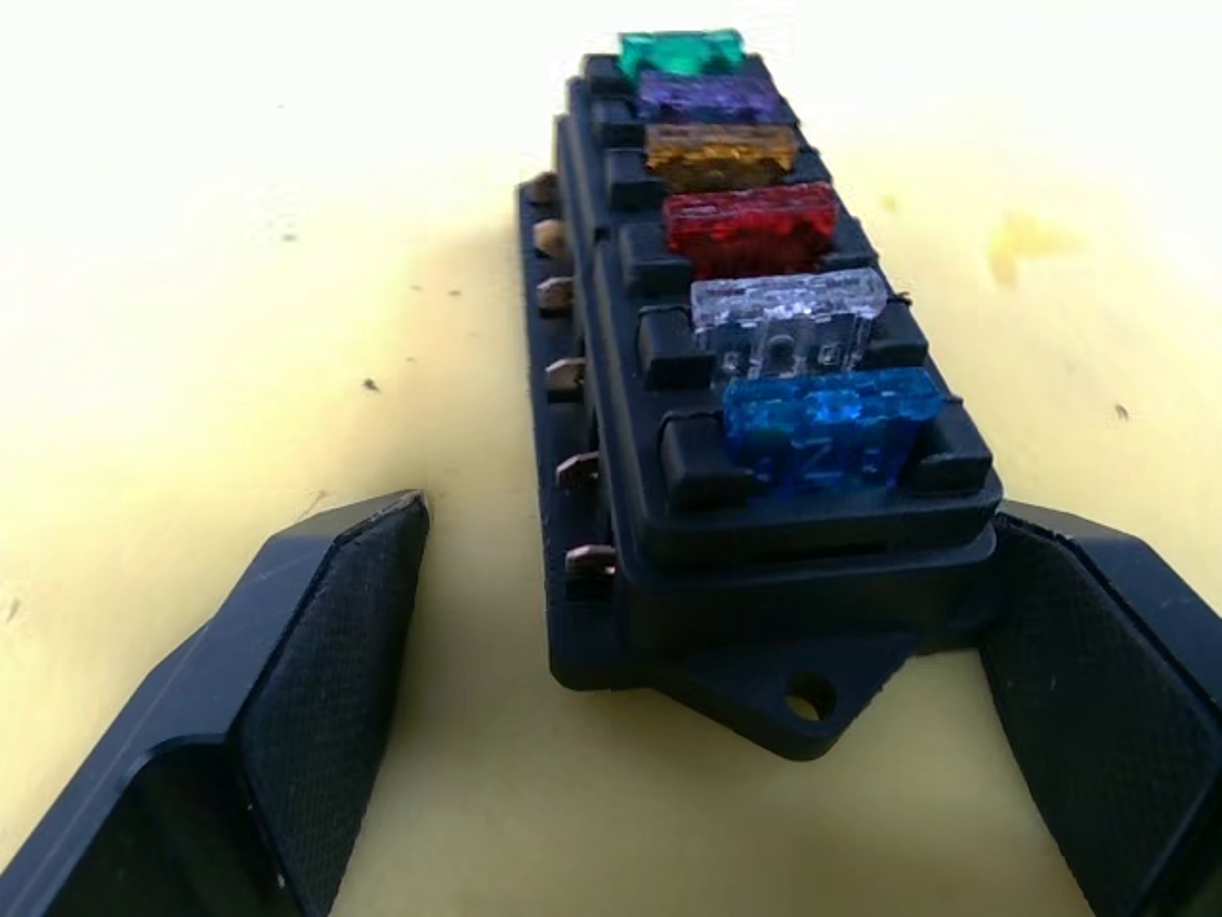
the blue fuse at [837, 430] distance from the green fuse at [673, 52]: 77 millimeters
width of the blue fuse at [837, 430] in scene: 11 millimeters
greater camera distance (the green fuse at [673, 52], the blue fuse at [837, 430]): the green fuse
